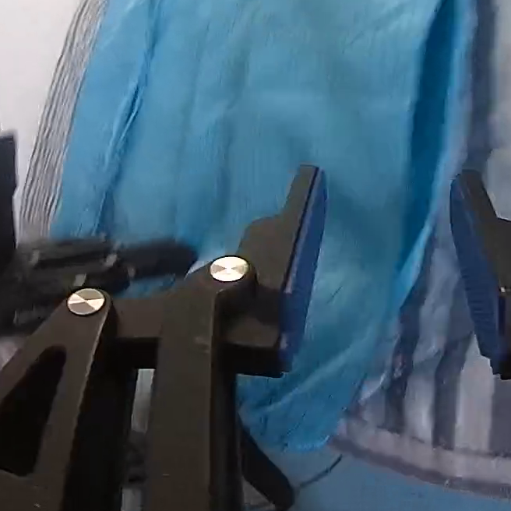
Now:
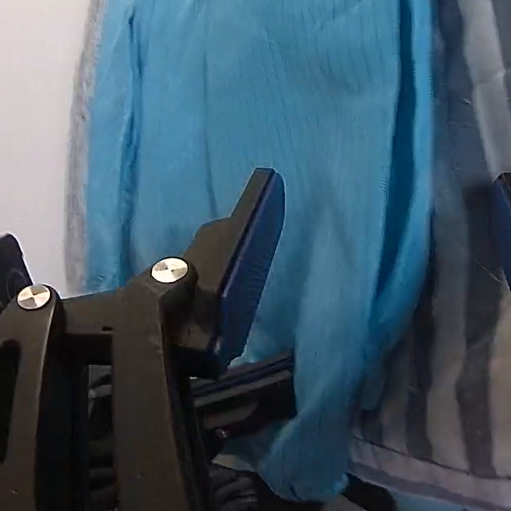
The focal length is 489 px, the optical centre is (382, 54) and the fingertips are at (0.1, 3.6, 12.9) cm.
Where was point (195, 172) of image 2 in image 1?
[213, 158]
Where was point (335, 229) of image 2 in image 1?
[348, 230]
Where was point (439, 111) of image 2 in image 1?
[456, 161]
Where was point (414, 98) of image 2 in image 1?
[440, 143]
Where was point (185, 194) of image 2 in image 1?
[197, 176]
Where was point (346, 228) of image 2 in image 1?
[359, 233]
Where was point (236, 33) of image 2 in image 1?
[281, 36]
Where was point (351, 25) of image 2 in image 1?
[393, 60]
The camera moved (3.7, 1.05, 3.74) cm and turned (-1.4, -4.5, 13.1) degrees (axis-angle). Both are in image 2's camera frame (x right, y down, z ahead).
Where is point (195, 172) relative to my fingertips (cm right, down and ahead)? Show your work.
In image 1: (213, 158)
Lens distortion: noticeable, but triangulation still works here
Without the rotation = (213, 158) rotated by (1.4, 4.5, -13.1) degrees = (281, 174)
Parallax in x = 281 - 195 = 86 px
Pixels from centre = 281 - 382 = -101 px
Depth = (focal length * move right - pixels from centre * move ahead) / parallax = (489 * 3.7 - (-101) * 3.74) / 86 = (1809.3 - (-377.74)) / 86 = 2187.04 / 86 = 25.4 cm
Right of the camera ≈ -10.5 cm
Down from the camera ≈ 6.6 cm
Offset = (right, down, depth) - fingertips = (-10.5, 6.6, 25.4) - (0.1, 3.6, 12.9) = (-10.6, 3.0, 12.5) cm
Between the fingers? no
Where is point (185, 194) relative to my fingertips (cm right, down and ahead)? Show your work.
In image 1: (197, 176)
Lens distortion: noticeable, but triangulation still works here
Without the rotation = (197, 176) rotated by (1.4, 4.5, -13.1) degrees = (270, 194)
Parallax in x = 270 - 185 = 85 px
Pixels from centre = 270 - 382 = -112 px
Depth = (focal length * move right - pixels from centre * move ahead) / parallax = (489 * 3.7 - (-112) * 3.74) / 85 = (1809.3 - (-418.88)) / 85 = 2228.18 / 85 = 26.2 cm
Right of the camera ≈ -11.6 cm
Down from the camera ≈ 8.2 cm
Offset = (right, down, depth) - fingertips = (-11.6, 8.2, 26.2) - (0.1, 3.6, 12.9) = (-11.7, 4.6, 13.3) cm
Between the fingers? no
